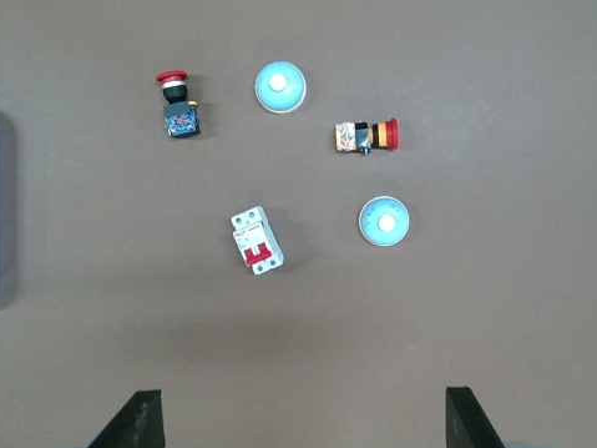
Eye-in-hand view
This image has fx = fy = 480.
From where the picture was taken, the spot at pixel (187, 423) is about 670 mm away.
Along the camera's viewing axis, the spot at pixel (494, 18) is 587 mm out.
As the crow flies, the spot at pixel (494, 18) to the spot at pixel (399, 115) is 170 mm.
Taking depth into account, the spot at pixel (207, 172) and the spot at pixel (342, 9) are 269 mm apart.
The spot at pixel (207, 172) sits 636 mm from the camera.
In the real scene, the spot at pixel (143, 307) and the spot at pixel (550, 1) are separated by 657 mm, point to point.
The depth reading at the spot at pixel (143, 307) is 659 mm.
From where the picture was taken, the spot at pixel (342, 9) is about 603 mm away.
